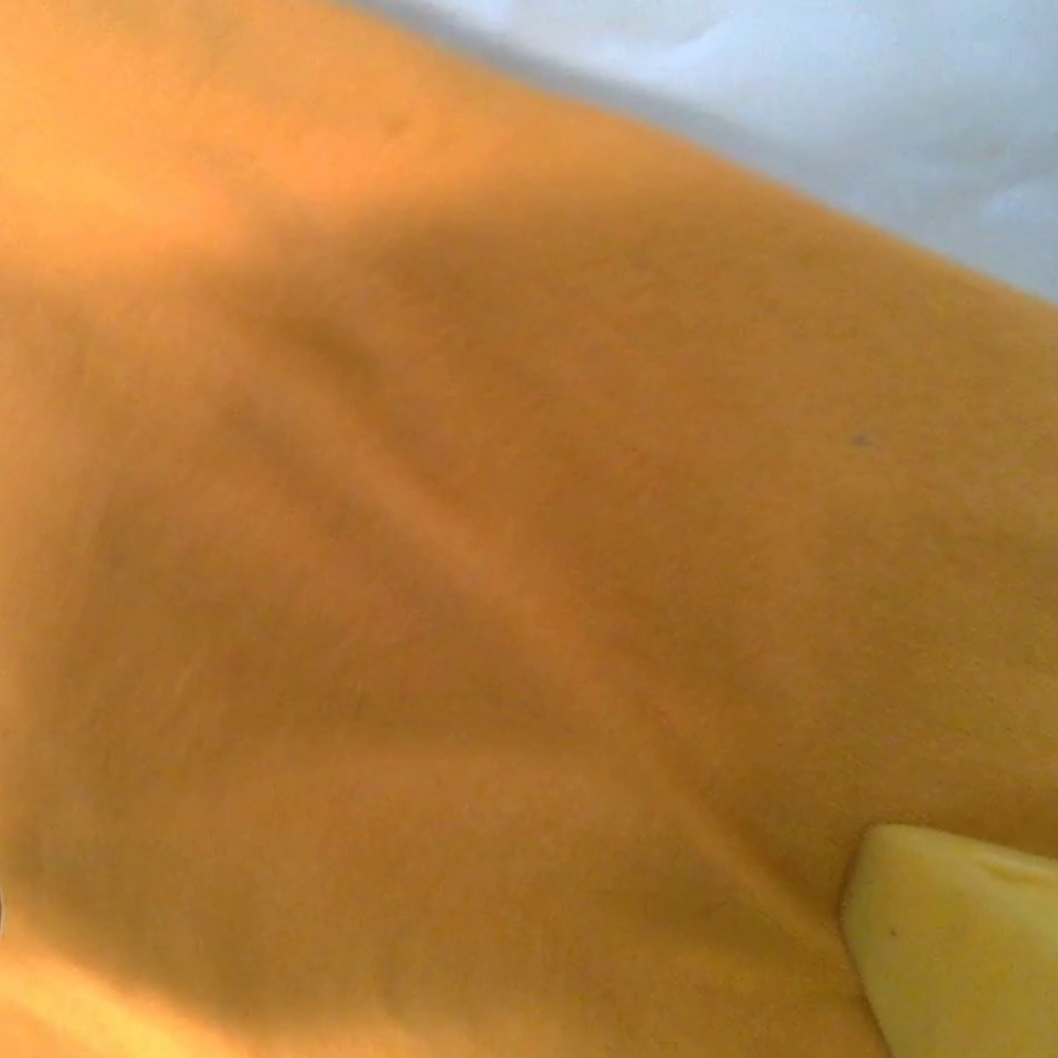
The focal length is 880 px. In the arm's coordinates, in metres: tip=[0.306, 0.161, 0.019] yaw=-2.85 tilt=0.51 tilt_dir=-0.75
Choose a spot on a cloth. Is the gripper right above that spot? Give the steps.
Cloth: pixel (422, 535)
Going straight down, the gripper lands at: (445, 845)
Gap right in the image ~ -0.004 m
Gap up in the image ~ 0.036 m
Image right, in the arm's axes = (cos(yaw), sin(yaw)) = (cos(-2.85), sin(-2.85)) = (-0.958, -0.287)
Image up, in the arm's axes = (-sin(yaw), cos(yaw)) = (0.287, -0.958)
Move = gap right * image right + gap up * image up = -0.004 * (-0.958, -0.287) + 0.036 * (0.287, -0.958) = (0.014, -0.033) m
Goal = tip + move = (0.306, 0.161) + (0.014, -0.033) = (0.320, 0.128) m
Distance to move = sqrt(0.014**2 + (-0.033)**2) = 0.036 m
Lined up (within 0.02 m)? 0.036 >= 0.02, so no
